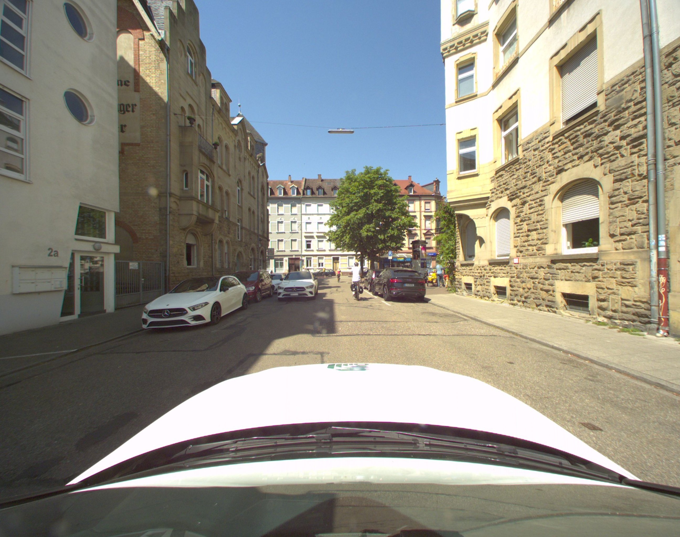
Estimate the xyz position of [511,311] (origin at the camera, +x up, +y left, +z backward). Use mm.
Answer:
(-1469, -5615, -8590)

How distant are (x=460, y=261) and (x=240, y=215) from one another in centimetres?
1876

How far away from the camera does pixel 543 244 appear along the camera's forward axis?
8245 mm

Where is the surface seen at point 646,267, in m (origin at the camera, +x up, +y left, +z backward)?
(-0.01, -6.53, -5.51)

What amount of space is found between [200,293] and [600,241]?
36.0 ft

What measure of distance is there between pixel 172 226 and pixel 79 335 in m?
7.90

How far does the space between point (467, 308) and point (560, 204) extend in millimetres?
4341

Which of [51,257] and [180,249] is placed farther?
[180,249]

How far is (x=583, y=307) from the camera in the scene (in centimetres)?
709

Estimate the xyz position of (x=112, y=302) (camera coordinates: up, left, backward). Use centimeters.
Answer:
(-130, 863, -945)

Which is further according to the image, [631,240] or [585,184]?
[585,184]

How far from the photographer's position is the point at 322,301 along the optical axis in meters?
11.6

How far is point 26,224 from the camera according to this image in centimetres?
676

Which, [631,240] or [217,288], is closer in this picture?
[631,240]

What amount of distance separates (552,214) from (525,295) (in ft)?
9.05

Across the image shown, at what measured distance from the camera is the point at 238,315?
29.6ft

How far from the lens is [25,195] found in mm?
6751

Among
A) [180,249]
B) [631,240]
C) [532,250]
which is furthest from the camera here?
[180,249]

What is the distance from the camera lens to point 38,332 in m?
6.69

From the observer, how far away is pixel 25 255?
22.1 ft

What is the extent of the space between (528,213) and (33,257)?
49.5 feet

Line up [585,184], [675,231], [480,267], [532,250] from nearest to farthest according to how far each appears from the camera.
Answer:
[675,231]
[585,184]
[532,250]
[480,267]

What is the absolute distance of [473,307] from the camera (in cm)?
960
